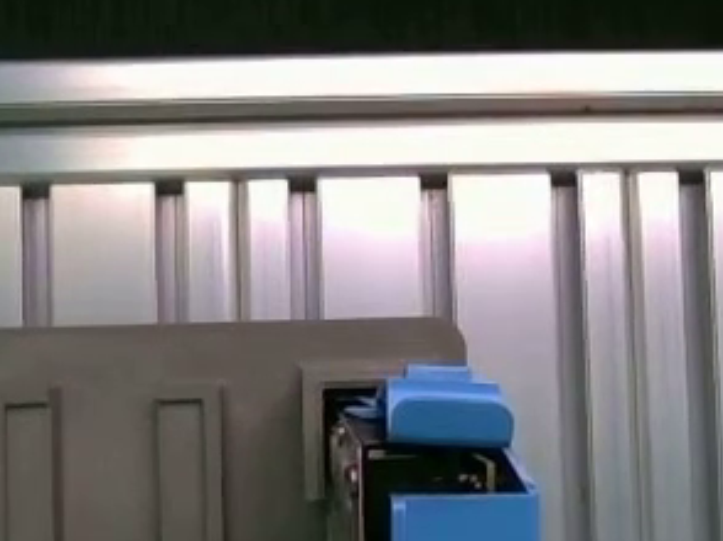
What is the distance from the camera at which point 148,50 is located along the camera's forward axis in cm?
110.3

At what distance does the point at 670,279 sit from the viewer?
0.30m

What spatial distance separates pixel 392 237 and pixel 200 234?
2.25 inches

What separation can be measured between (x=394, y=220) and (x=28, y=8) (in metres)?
0.93

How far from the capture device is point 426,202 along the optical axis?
0.30 meters

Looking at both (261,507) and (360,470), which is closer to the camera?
(360,470)

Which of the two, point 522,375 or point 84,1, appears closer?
point 522,375

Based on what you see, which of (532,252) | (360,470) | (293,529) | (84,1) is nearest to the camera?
(360,470)

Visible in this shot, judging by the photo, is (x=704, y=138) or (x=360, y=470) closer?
(x=360, y=470)

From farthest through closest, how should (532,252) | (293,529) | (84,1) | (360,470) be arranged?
(84,1) → (532,252) → (293,529) → (360,470)

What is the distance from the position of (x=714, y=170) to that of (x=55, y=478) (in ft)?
0.71

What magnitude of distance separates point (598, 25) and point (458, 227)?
907 millimetres

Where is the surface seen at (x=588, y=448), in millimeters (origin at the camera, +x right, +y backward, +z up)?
(69, -291, -54)

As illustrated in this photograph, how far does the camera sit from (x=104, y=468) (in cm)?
27.4

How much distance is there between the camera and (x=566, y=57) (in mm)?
301

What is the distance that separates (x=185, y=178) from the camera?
0.29 m

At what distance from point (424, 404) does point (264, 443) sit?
0.15 metres

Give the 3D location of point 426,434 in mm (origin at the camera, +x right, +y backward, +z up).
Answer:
(9, -134, -23)

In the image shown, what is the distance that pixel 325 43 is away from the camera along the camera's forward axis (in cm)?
111.1

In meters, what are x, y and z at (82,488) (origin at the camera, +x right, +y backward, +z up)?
(-0.079, -0.274, -0.062)

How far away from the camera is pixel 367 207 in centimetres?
29.4

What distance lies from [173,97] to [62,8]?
0.89m

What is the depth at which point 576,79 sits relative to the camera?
30.0 cm
